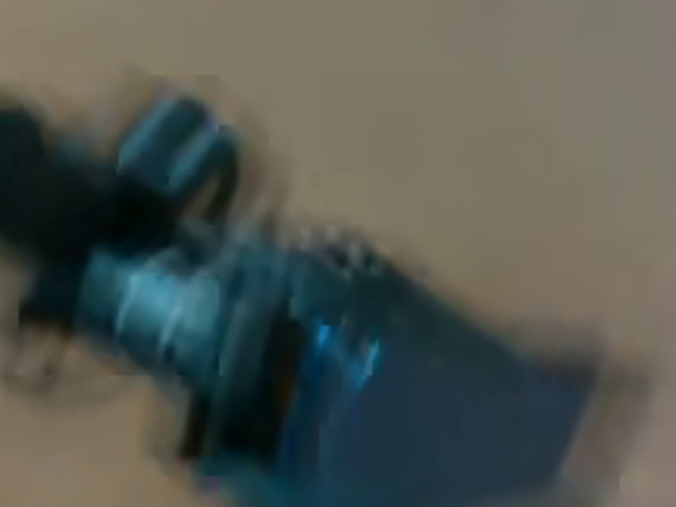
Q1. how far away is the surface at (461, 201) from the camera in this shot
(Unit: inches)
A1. around 31.7 in

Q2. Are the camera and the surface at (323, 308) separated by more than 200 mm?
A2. yes

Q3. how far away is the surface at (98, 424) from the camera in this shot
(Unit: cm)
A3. around 87.5 cm

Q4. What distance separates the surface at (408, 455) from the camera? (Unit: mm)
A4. around 358 mm

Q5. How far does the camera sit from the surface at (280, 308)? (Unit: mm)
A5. around 385 mm

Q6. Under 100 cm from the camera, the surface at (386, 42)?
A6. yes

